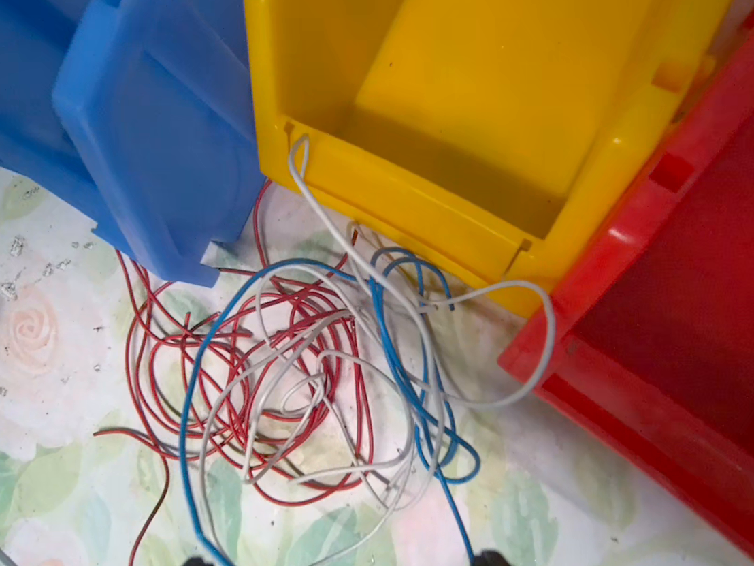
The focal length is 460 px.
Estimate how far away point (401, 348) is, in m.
0.196
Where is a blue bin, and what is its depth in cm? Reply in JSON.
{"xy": [45, 11], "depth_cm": 22.2}
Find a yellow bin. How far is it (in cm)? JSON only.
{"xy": [480, 33], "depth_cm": 19.1}
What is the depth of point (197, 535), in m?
0.218
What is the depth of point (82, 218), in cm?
25.3
